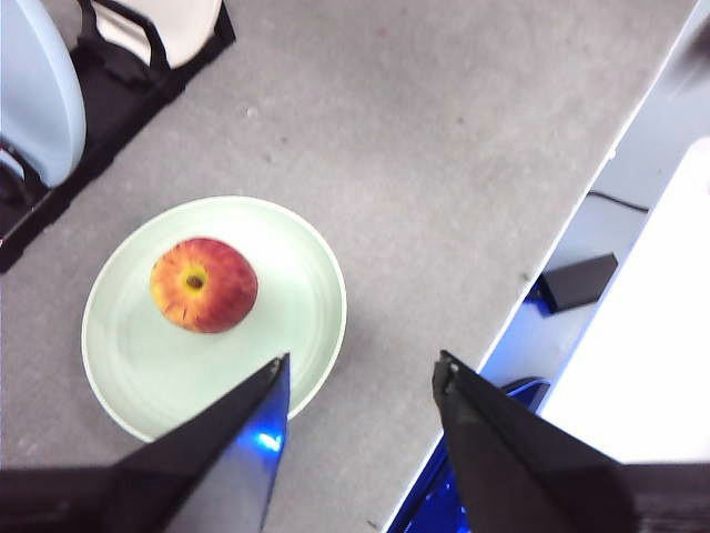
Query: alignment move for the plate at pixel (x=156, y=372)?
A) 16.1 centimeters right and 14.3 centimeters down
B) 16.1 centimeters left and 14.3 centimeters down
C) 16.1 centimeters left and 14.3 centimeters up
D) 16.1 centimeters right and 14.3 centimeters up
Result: B
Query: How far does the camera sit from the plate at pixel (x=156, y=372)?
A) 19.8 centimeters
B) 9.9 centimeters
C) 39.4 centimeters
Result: C
